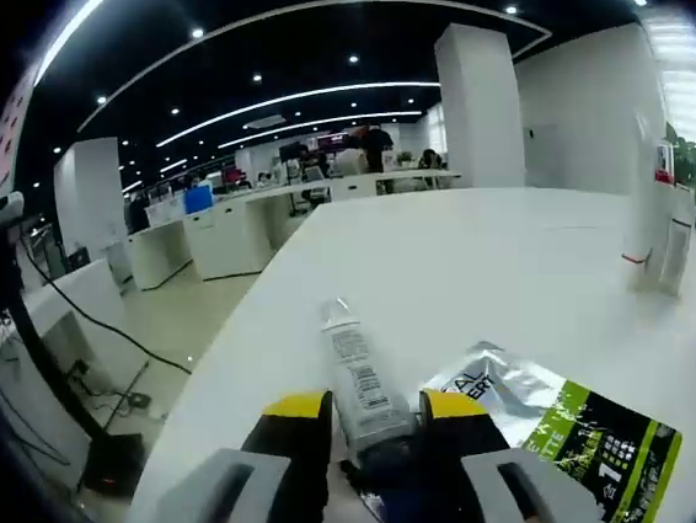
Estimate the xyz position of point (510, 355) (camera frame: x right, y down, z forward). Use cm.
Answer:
(9.9, 5.7, 12.9)

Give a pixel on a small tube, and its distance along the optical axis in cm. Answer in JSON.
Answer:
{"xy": [363, 384], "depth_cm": 10.1}

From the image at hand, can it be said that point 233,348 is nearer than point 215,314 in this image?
Yes

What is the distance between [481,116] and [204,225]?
2838 millimetres

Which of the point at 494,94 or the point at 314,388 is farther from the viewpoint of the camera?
the point at 494,94

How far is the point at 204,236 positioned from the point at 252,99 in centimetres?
286.6

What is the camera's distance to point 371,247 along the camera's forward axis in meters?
0.356

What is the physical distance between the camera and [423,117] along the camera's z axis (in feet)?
13.734

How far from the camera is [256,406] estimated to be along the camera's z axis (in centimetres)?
12.6

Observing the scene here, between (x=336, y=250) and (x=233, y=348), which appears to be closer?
(x=233, y=348)

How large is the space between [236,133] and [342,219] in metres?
5.019

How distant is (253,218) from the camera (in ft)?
7.648

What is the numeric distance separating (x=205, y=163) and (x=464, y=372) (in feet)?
18.748

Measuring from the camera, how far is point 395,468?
0.233 ft

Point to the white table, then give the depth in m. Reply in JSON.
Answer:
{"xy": [483, 267], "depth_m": 0.248}

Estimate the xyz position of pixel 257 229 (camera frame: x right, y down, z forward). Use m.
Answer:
(-0.872, -0.308, 2.388)

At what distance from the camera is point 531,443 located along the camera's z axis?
0.232 feet

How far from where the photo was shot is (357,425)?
85mm

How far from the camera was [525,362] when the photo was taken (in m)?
0.120
